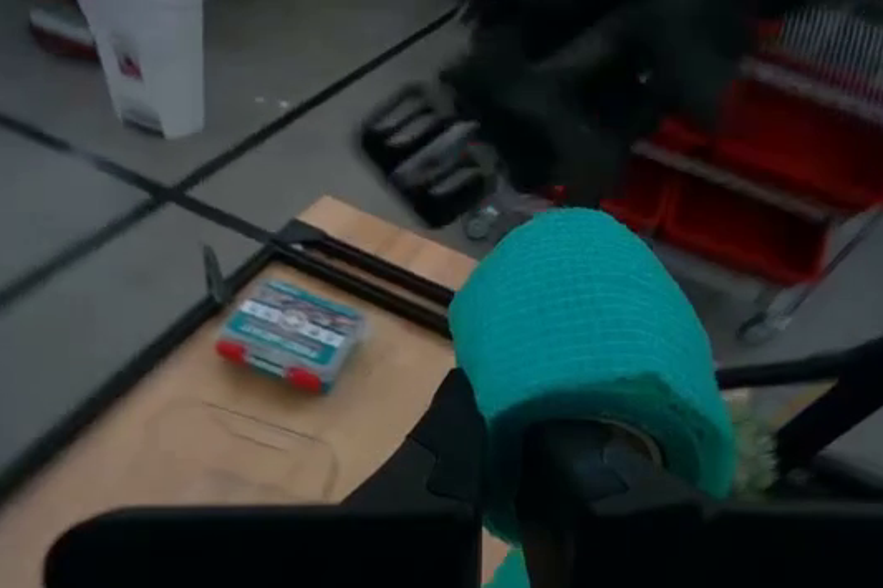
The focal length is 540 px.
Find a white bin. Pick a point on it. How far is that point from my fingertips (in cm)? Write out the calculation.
Where the fingertips would meet: pixel (493, 396), depth ≈ 11.0 cm
White bin: pixel (148, 32), depth ≈ 190.6 cm
Ahead = object depth - fingertip depth = 190.6 - 11.0 = 179.6 cm
Right of the fingertips ≈ -107.2 cm
Down from the fingertips ≈ -99.1 cm
Total distance = √(ahead² + right² + down²) = √(179.6² + (-107.2)² + (-99.1)²) = 231.4 cm
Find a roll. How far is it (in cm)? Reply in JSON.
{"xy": [579, 333], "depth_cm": 9.2}
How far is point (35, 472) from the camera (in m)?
0.512
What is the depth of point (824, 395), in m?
0.579
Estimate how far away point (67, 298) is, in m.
1.562
